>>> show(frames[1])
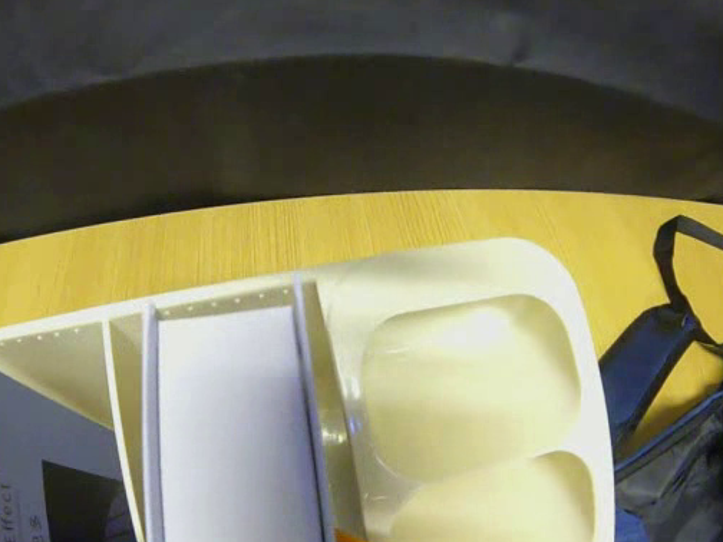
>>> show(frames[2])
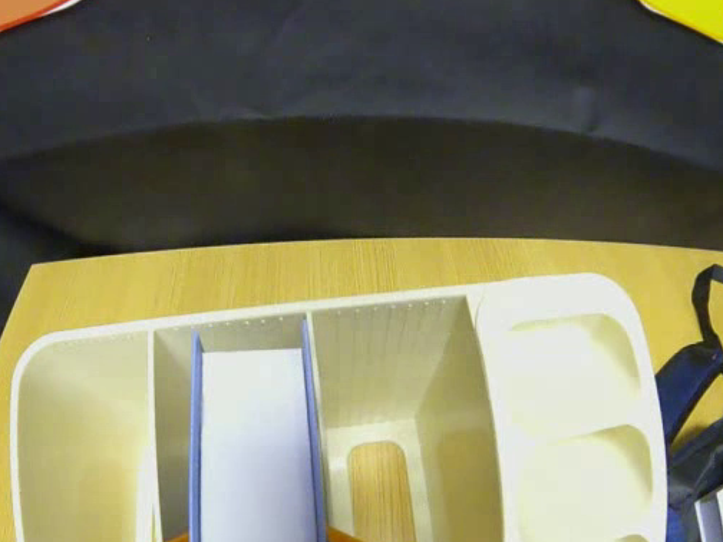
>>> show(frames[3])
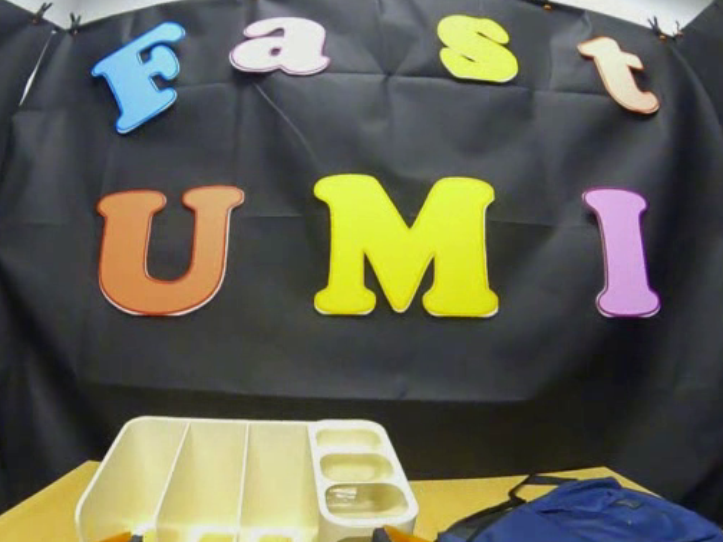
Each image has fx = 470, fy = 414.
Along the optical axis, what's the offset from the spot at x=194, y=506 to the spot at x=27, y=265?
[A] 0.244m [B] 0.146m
A
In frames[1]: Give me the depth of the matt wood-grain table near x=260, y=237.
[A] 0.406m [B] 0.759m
A
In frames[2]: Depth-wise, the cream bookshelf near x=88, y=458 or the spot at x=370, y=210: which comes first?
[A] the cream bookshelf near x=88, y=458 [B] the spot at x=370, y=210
A
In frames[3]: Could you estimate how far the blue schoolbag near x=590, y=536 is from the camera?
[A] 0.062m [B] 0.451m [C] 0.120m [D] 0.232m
B
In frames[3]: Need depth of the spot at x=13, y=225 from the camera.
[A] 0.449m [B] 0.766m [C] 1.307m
B
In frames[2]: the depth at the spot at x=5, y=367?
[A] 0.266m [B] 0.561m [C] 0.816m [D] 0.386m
D
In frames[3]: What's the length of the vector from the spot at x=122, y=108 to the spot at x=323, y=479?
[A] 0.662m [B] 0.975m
B
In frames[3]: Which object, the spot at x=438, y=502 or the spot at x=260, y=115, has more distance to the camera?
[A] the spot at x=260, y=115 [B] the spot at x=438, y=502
A
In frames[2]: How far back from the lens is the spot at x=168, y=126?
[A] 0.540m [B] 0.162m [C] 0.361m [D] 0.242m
C
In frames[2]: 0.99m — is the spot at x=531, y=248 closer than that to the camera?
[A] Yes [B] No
A
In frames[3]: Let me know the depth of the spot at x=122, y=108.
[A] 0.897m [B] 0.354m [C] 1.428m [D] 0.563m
A
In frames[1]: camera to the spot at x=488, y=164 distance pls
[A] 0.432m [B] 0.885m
A
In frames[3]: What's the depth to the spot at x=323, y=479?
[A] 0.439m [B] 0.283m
A
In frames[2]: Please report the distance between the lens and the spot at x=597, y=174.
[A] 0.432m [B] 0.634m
A
